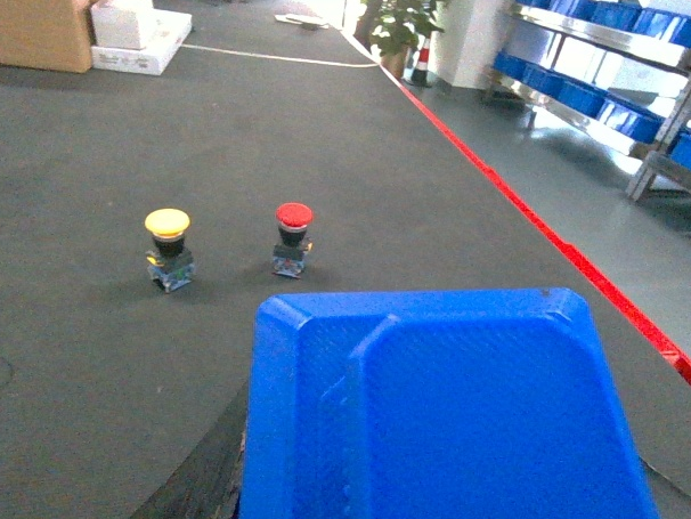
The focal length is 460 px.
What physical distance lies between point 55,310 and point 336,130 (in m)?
0.659

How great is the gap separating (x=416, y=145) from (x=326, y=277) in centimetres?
52.5

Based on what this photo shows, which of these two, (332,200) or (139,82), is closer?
(332,200)

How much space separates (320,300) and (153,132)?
2.739 feet

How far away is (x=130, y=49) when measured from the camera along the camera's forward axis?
1028 mm

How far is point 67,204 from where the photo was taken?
0.583m

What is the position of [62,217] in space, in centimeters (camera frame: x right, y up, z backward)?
(-33.8, 5.0, -55.7)

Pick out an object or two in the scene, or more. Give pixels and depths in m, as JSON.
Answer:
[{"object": "red pushbutton", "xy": [292, 238], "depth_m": 0.494}]

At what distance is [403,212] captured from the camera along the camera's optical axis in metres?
0.706

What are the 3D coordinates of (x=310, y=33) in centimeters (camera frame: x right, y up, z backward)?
(-13.4, 87.2, -178.4)

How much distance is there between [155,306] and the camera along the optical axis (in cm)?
45.6

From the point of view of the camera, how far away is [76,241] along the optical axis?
52.2cm

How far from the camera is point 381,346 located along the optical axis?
0.198 feet

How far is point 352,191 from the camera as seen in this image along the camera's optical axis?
0.740 metres

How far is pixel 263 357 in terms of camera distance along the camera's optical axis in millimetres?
66

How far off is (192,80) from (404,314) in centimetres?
115.2

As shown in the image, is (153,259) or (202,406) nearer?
(202,406)

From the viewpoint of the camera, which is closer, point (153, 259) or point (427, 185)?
point (153, 259)
